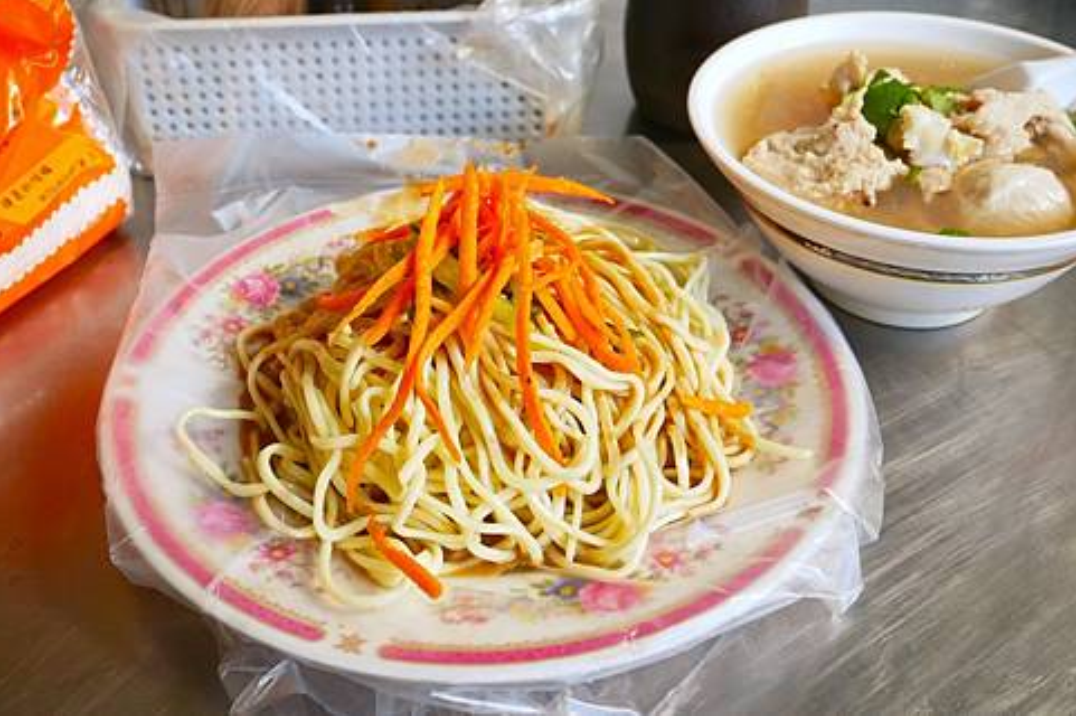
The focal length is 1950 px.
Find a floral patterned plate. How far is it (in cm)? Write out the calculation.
Position in the image: (508, 603)
Edges: (106, 475), (851, 495)
Size in the image = √((851 - 106)² + (495 - 475)²) = 745 px
Physical size ≈ 21.6 cm
Depth = focal length · physical size / size in the image = 1950 · 21.6 / 745 = 56.5 cm
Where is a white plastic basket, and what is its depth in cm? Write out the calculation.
Position in the image: (343, 48)
Edges: (88, 39), (598, 52)
Size in the image = √((598 - 88)² + (52 - 39)²) = 510 px
Physical size ≈ 19.2 cm
Depth = focal length · physical size / size in the image = 1950 · 19.2 / 510 = 73.4 cm
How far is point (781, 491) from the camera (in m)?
0.586
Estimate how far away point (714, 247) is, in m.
0.685
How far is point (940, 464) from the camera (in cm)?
65.0
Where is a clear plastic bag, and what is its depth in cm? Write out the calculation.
Position in the image: (669, 665)
Edges: (133, 309), (857, 564)
Size in the image = √((857 - 133)² + (564 - 309)²) = 768 px
Physical size ≈ 23.3 cm
Depth = focal length · physical size / size in the image = 1950 · 23.3 / 768 = 59.2 cm
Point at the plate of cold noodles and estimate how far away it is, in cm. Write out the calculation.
Position in the image: (482, 430)
Edges: (99, 437), (864, 424)
Size in the image = √((864 - 99)² + (437 - 424)²) = 765 px
Physical size ≈ 23.5 cm
Depth = focal length · physical size / size in the image = 1950 · 23.5 / 765 = 59.9 cm
